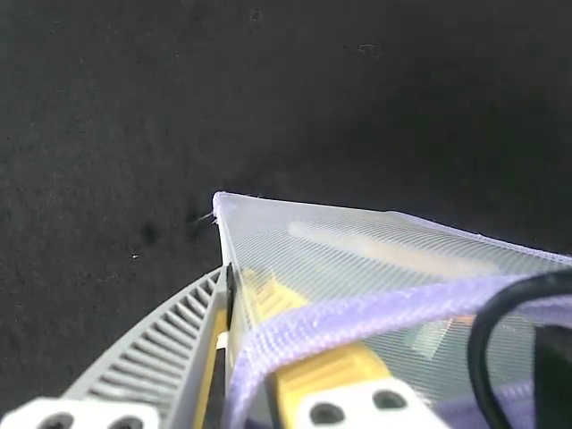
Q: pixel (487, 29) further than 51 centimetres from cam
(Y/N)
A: N
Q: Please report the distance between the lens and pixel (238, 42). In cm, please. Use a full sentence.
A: Pixel (238, 42) appears at a camera distance of 30.3 centimetres.
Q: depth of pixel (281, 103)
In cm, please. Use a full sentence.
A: Along the camera's viewing axis, pixel (281, 103) is 29.9 centimetres out.
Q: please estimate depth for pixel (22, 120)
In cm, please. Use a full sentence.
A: Along the camera's viewing axis, pixel (22, 120) is 30.5 centimetres out.
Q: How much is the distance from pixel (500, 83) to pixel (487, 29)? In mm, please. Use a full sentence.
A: Taking depth into account, pixel (500, 83) and pixel (487, 29) are 42 millimetres apart.
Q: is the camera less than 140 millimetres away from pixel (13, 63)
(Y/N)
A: N
